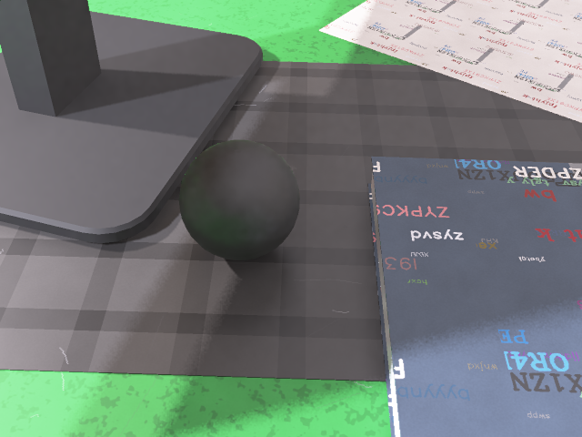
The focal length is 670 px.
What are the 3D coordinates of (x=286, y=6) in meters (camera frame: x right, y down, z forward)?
(-0.003, -0.172, 0.544)

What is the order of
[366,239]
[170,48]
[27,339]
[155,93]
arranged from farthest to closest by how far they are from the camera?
[170,48] → [155,93] → [366,239] → [27,339]

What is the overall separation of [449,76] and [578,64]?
0.324 ft

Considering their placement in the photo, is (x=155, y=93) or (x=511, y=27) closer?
(x=155, y=93)

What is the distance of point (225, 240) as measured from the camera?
296 millimetres

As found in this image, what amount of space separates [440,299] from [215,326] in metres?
0.098

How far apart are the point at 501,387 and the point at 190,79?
10.97 inches

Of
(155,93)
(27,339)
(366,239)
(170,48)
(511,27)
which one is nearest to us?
(27,339)

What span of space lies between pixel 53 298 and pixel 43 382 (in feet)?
0.150

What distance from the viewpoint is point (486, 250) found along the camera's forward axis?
1.007ft

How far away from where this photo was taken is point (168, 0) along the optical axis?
549 millimetres

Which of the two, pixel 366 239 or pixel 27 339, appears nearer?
pixel 27 339

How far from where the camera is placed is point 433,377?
25.5 centimetres

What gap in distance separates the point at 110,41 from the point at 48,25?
100 mm

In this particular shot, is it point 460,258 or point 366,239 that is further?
point 366,239

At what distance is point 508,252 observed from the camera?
30.6 cm

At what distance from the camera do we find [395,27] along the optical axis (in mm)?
518

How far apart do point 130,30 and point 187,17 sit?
5.8cm

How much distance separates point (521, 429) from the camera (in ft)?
0.784

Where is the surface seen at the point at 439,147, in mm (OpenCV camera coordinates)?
(89, -42, 401)

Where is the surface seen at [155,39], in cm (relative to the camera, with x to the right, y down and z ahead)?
(-9.6, -12.7, 47.5)

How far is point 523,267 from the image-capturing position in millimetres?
300

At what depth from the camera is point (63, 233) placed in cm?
33.2
